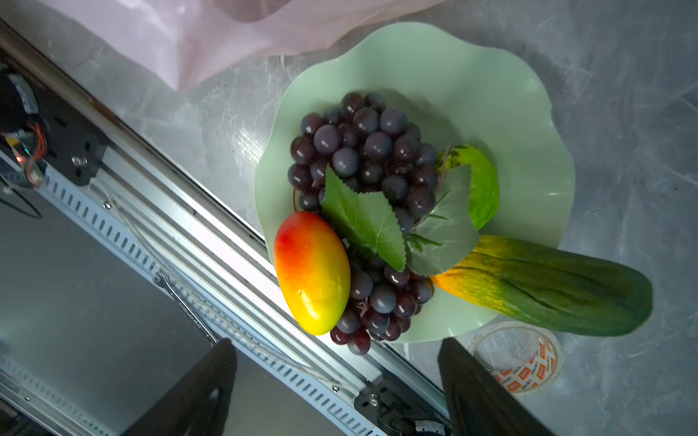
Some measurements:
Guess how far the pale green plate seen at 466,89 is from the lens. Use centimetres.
About 16.9 centimetres

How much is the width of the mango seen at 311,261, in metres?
About 0.045 metres

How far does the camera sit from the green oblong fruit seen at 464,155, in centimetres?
About 17.0 centimetres

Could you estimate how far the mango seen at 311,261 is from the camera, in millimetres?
About 148 millimetres

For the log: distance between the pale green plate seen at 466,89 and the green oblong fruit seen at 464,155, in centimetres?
About 4.2 centimetres

